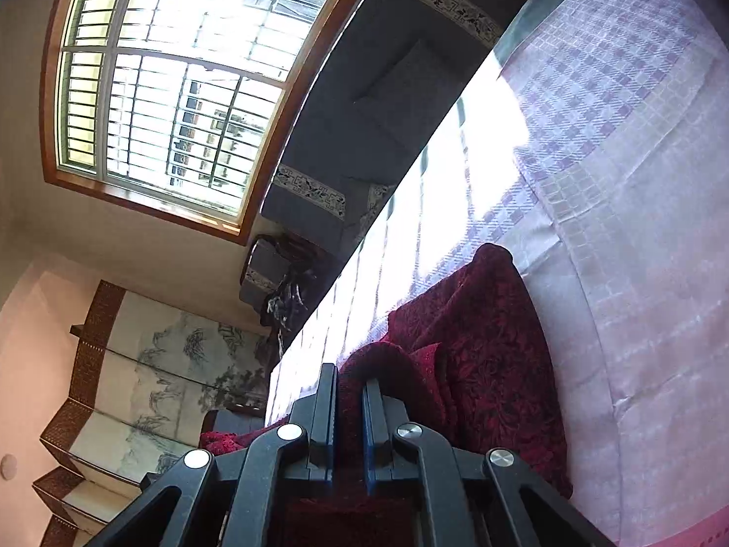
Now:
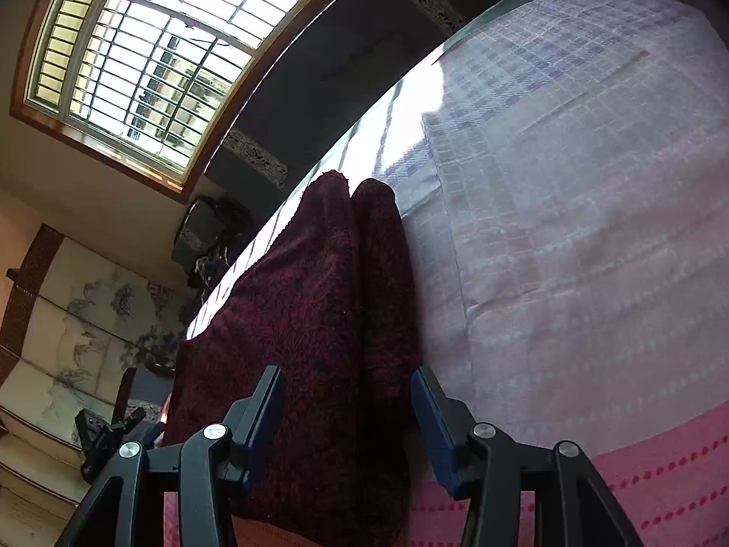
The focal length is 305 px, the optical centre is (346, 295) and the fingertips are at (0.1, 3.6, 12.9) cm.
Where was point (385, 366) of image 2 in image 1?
[540, 462]
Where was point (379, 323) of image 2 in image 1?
[528, 416]
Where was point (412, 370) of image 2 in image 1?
[564, 462]
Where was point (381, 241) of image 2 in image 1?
[516, 319]
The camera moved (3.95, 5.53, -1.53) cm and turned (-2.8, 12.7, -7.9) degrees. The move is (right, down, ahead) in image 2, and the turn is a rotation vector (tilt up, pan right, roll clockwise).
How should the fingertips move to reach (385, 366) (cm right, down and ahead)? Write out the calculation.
In image 1: (540, 462)
Lens distortion: too large to triangulate
Estimated depth ≈ 15.0 cm
Right of the camera = (x − centre x) × depth / focal length = (385 − 346) × 15.0 / 305 = 1.9 cm
Down from the camera = (y − centre y) × depth / focal length = (366 − 295) × 15.0 / 305 = 3.5 cm
Offset = (right, down, depth) − fingertips = (1.9, 3.5, 15.0) − (0.1, 3.6, 12.9) = (1.8, -0.1, 2.1) cm
If I closed now, would that point be between the fingertips? no
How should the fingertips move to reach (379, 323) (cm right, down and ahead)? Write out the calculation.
In image 1: (528, 416)
Lens distortion: too large to triangulate
Estimated depth ≈ 16.8 cm
Right of the camera = (x − centre x) × depth / focal length = (379 − 346) × 16.8 / 305 = 1.8 cm
Down from the camera = (y − centre y) × depth / focal length = (323 − 295) × 16.8 / 305 = 1.5 cm
Offset = (right, down, depth) − fingertips = (1.8, 1.5, 16.8) − (0.1, 3.6, 12.9) = (1.7, -2.1, 3.9) cm
If I closed now, would that point be between the fingertips? no
